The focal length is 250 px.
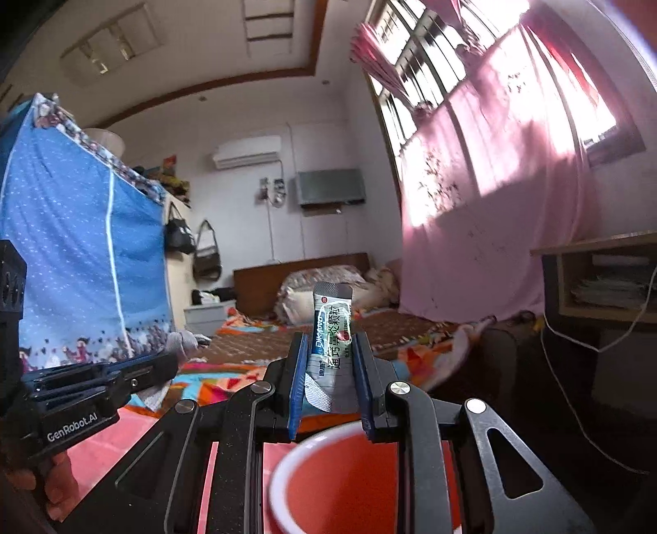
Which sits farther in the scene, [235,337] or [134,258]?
[235,337]

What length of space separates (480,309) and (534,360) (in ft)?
2.127

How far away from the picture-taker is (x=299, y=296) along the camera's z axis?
6.693 ft

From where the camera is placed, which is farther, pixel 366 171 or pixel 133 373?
pixel 366 171

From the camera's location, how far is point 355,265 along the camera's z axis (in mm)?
2668

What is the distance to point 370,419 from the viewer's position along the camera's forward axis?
7.1 centimetres

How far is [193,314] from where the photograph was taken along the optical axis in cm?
206.8

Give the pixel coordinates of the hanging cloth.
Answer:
(74, 246)

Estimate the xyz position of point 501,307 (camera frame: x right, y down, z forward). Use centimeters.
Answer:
(75.9, 14.1, 89.6)

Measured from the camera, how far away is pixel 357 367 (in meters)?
0.100

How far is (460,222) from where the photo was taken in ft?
3.882

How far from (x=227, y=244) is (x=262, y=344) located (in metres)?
1.564

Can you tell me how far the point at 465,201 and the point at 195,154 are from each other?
2.946m

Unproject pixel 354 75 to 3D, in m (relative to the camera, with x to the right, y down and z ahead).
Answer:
(0.324, -2.252, 2.206)

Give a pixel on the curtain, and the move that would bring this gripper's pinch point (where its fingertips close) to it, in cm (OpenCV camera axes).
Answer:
(492, 197), offset (74.8, -38.1, 78.5)

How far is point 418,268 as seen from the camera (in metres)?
1.619

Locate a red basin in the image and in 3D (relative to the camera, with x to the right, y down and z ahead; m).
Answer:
(340,489), at (0.025, 0.352, 0.303)

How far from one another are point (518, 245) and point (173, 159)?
11.341 feet

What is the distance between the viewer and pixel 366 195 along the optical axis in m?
2.660

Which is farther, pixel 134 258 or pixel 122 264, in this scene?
pixel 134 258
